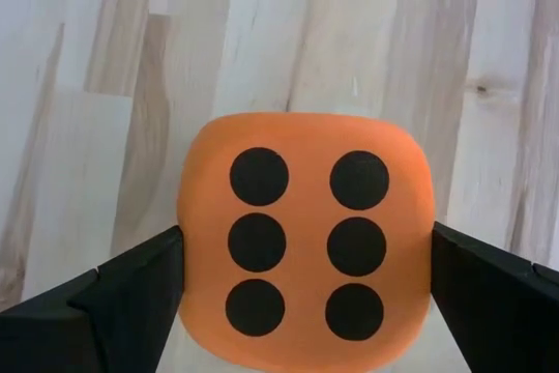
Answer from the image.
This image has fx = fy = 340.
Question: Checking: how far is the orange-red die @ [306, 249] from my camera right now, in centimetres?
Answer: 10 centimeters.

